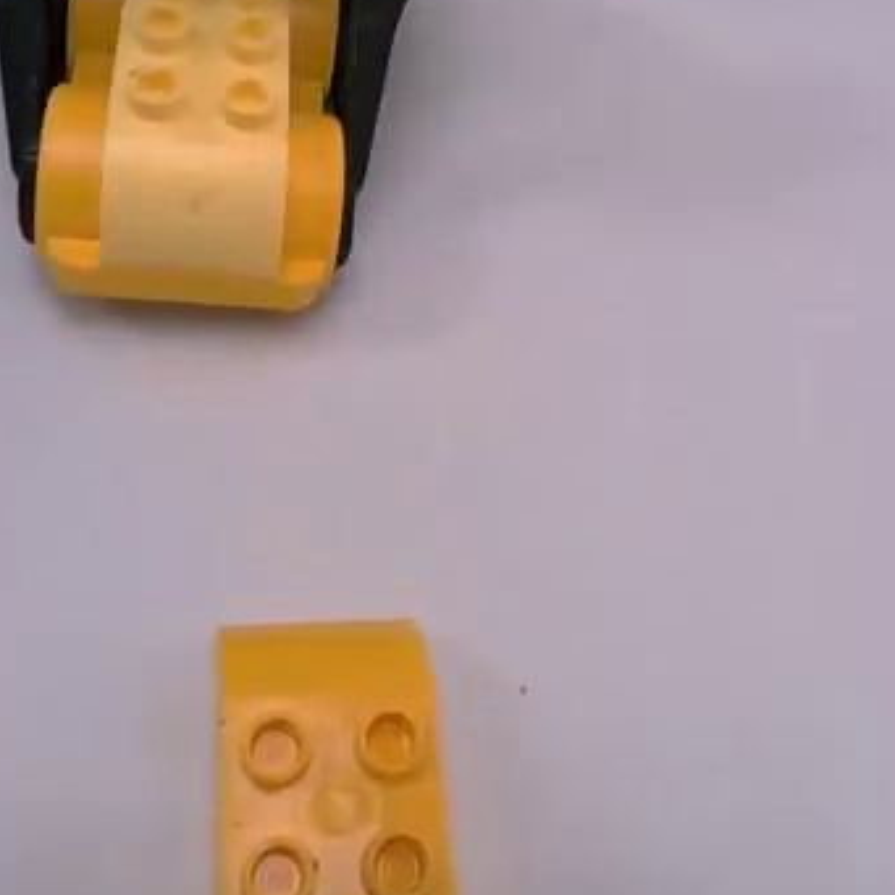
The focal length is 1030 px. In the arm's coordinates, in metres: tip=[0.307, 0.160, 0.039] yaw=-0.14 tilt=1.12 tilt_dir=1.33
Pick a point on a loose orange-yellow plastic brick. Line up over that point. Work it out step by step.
Loose orange-yellow plastic brick: pixel (334, 770)
Where the gripper would land: (362, 819)
Offset right in the image ≈ -0.004 m
Offset up in the image ≈ 0.007 m
Image right, in the arm's axes = (cos(yaw), sin(yaw)) = (cos(-0.14), sin(-0.14)) = (0.990, -0.140)
Image up, in the arm's axes = (-sin(yaw), cos(yaw)) = (0.140, 0.990)
Move = offset right * image right + offset up * image up = -0.004 * (0.990, -0.140) + 0.007 * (0.140, 0.990) = (-0.003, 0.007) m
Goal = tip + move = (0.307, 0.160) + (-0.003, 0.007) = (0.304, 0.167) m
Distance to move = sqrt((-0.003)^2 + 0.007^2) = 0.008 m
Lined up before moving (within 0.02 m)? 0.008 < 0.02, so yes
